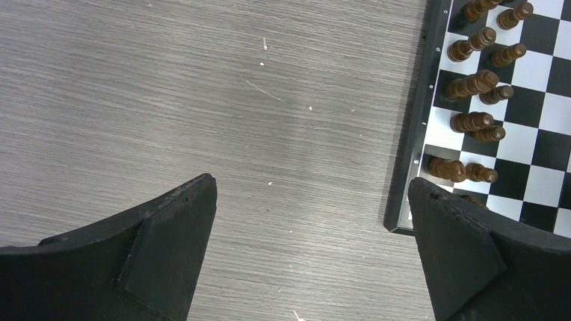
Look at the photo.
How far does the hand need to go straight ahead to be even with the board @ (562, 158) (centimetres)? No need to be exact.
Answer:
8 cm
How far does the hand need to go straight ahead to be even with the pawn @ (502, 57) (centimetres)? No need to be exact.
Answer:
14 cm
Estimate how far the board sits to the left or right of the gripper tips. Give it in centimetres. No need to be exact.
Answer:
right: 21 cm
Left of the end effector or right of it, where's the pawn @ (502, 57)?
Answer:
right
